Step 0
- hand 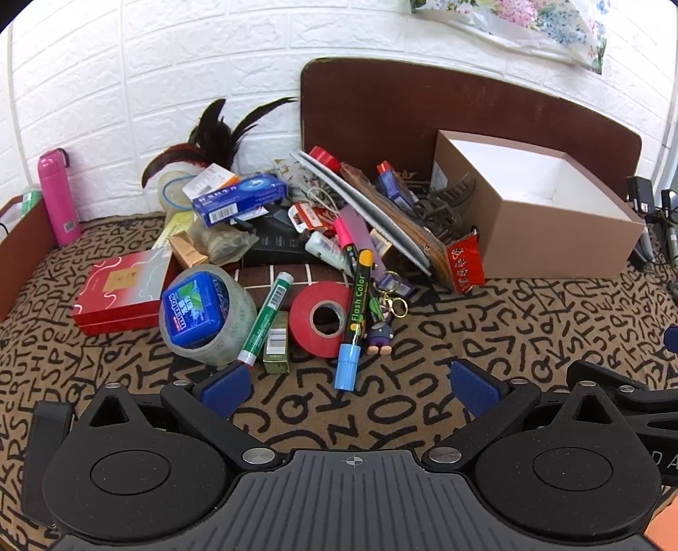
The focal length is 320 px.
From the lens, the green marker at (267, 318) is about 29 cm away.
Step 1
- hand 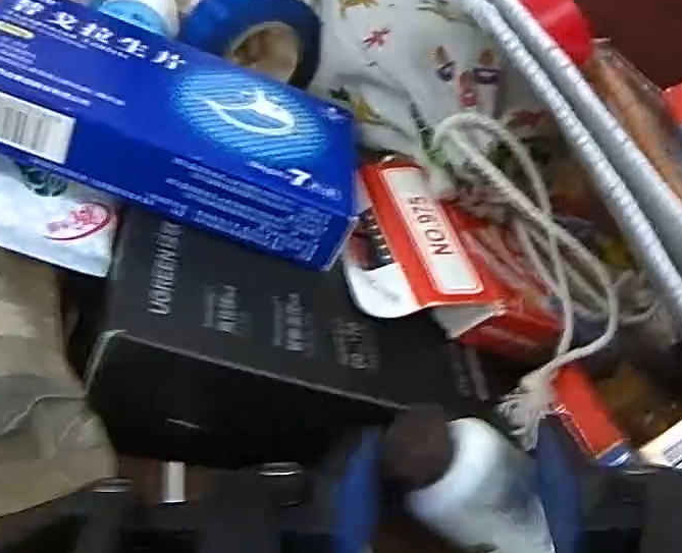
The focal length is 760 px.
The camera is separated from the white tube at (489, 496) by 15 cm.
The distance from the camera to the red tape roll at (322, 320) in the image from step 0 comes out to 32 cm.
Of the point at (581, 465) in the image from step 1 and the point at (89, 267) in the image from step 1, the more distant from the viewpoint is the point at (89, 267) in the image from step 1.
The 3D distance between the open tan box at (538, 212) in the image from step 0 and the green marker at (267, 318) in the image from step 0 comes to 32 cm.
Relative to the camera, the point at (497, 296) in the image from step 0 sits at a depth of 37 cm.
